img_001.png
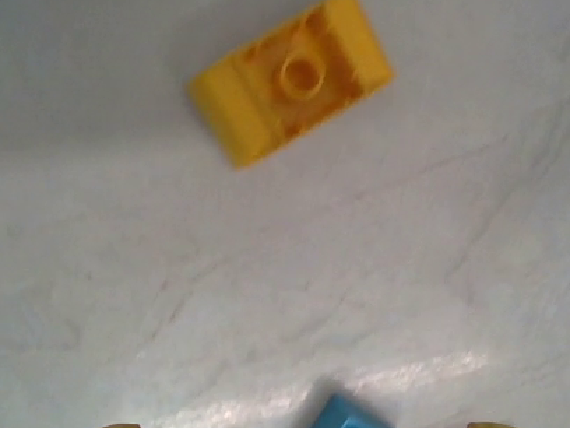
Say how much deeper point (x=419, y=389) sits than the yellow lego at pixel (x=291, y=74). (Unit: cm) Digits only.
4.2
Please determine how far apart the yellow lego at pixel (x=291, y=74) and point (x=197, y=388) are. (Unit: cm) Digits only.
11.4
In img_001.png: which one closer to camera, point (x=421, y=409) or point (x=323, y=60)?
point (x=323, y=60)
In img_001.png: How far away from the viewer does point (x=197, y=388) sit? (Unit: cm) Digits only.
19.7
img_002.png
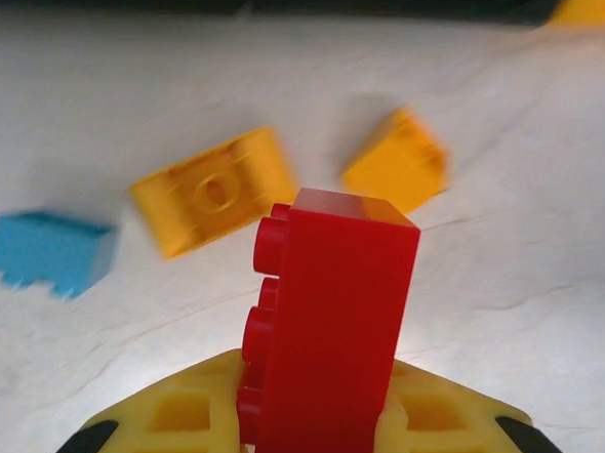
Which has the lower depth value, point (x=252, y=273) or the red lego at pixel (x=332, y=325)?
red lego at pixel (x=332, y=325)
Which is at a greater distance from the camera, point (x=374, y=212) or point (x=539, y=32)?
point (x=539, y=32)
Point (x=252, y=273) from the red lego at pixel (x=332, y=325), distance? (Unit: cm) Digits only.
12.3
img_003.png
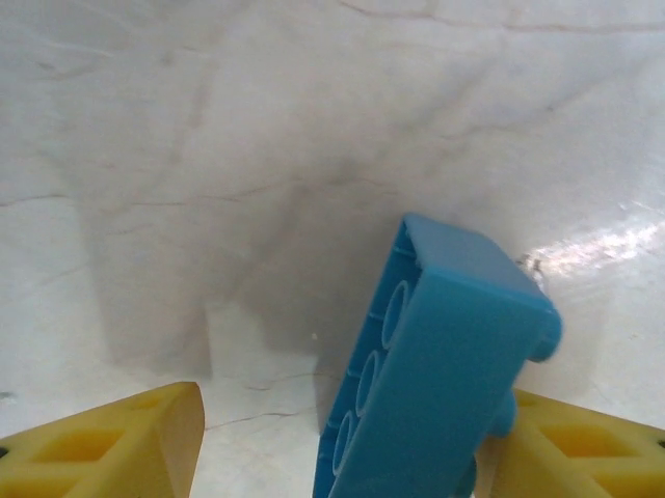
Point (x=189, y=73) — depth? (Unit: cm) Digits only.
7.9
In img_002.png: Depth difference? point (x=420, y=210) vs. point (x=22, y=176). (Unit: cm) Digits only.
3.3
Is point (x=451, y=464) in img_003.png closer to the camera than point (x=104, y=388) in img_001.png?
yes
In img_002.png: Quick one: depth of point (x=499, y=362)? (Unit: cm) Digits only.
20.4
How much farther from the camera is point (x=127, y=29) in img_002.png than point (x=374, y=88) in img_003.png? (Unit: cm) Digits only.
8.0
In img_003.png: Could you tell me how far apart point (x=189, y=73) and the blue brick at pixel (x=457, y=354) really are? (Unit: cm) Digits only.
7.0
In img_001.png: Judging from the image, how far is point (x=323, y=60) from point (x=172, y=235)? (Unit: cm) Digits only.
7.6
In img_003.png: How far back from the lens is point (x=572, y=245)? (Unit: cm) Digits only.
8.4
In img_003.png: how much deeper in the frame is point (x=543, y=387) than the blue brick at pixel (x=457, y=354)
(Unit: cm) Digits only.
3.7
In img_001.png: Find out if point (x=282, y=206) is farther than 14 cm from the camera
yes
